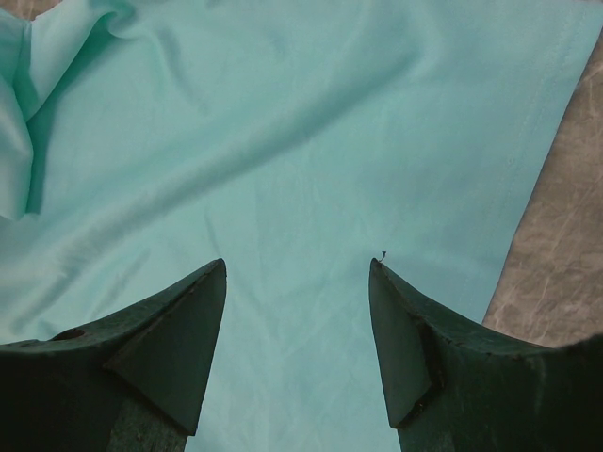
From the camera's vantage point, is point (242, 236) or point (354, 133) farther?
point (242, 236)

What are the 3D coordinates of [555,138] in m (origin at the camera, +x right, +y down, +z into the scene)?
(0.140, -0.049, 0.208)

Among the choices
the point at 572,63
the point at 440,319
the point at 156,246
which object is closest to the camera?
the point at 440,319

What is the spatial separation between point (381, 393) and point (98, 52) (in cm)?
32.1

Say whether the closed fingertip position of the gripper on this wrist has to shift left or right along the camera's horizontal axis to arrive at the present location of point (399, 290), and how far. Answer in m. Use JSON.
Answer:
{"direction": "right", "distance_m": 0.032}

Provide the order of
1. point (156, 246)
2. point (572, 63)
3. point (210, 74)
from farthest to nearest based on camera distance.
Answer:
point (156, 246), point (210, 74), point (572, 63)

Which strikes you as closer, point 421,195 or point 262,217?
point 421,195

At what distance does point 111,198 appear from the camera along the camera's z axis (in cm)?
28.8

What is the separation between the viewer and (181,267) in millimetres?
283

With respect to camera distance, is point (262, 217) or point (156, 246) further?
point (156, 246)

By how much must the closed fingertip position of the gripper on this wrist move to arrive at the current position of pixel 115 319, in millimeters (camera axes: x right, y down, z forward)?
(-41, 4, -62)

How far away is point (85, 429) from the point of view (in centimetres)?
6.2

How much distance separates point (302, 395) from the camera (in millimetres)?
275

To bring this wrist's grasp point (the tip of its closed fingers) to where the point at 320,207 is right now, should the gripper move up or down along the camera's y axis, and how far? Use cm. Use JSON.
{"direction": "up", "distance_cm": 2.9}

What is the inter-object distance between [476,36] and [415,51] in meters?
0.03

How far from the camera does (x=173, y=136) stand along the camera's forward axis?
0.874 feet

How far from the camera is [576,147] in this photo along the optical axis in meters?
0.21

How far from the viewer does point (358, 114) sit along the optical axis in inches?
9.15

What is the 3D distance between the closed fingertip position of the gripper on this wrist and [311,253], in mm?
106

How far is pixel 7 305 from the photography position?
13.27 inches

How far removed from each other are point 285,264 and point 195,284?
148 millimetres

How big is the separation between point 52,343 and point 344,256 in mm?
195

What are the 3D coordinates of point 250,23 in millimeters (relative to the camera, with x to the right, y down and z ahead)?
(-38, -131, 239)

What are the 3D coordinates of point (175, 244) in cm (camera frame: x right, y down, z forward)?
(-10.1, 1.5, 28.1)

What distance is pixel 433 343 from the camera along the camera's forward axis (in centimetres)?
7.3

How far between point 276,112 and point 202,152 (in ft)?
0.20

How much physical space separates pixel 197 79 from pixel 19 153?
0.578 feet
